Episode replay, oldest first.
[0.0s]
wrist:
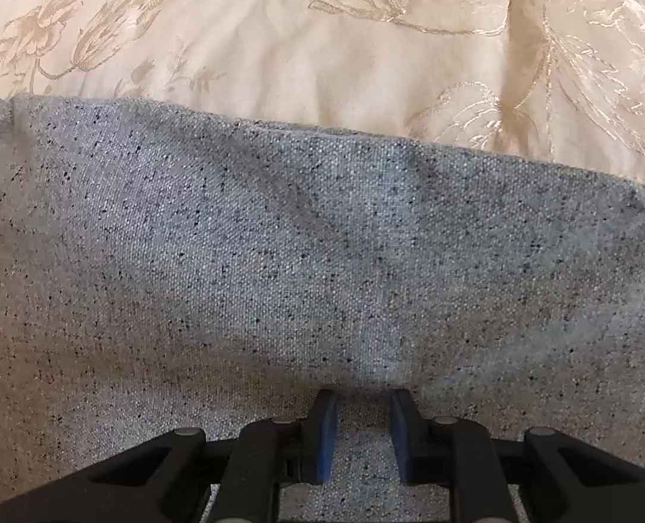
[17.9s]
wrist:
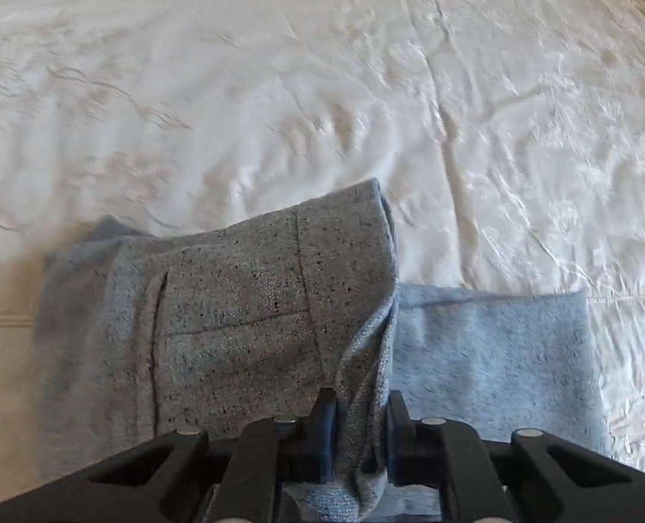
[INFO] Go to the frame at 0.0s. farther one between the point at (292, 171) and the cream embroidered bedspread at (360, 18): The cream embroidered bedspread at (360, 18).
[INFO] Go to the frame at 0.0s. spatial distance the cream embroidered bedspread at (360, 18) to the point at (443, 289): 0.13 meters.
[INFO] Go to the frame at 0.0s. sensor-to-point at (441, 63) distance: 0.16 meters.
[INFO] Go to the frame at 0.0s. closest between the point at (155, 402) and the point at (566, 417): The point at (566, 417).
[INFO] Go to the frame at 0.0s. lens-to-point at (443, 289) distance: 0.13 meters.
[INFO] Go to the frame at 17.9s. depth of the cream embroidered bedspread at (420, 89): 0.44 meters.
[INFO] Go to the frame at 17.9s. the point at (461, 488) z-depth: 0.07 meters.
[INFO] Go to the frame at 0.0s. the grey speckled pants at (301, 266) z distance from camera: 0.14 meters.
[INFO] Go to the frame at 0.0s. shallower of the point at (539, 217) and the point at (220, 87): The point at (539, 217).
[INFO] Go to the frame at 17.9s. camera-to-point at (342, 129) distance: 0.39 meters.
